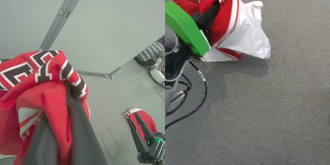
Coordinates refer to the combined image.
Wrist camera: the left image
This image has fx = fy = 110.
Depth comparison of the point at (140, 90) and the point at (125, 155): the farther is the point at (140, 90).
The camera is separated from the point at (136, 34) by 33.5 inches.
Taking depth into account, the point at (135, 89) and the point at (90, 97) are 74.9 inches apart.
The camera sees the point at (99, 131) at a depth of 15.9 inches.
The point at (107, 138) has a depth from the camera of 16.5 inches.
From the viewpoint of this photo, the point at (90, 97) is 18.6 inches away.
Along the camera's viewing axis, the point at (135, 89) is 84.8 inches out.
